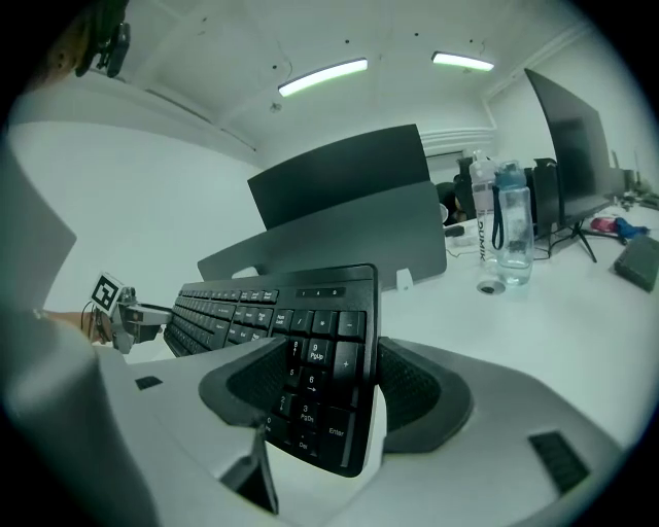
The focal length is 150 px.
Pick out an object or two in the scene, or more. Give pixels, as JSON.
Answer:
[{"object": "keyboard", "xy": [310, 341]}]

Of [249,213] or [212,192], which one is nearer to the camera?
[212,192]

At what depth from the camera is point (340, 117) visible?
2.382m

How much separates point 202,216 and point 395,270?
1871 mm

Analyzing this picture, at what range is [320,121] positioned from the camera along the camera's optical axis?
8.084 ft

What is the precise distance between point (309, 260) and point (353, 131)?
324.4 cm

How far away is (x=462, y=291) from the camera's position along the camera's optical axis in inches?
11.78

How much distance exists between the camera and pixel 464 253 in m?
0.451

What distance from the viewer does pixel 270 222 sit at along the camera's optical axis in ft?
1.817

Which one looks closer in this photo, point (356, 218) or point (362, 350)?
point (362, 350)

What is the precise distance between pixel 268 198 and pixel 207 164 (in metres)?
1.929

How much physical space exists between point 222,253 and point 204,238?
4.261 ft

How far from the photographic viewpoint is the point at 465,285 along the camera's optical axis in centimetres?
31.2

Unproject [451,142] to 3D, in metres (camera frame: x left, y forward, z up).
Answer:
(-2.504, 2.248, 2.489)

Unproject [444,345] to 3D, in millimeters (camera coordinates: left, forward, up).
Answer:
(-189, 207, -137)

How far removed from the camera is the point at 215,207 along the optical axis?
5.071ft

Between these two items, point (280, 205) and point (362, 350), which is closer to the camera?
point (362, 350)

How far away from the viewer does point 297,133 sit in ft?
8.548
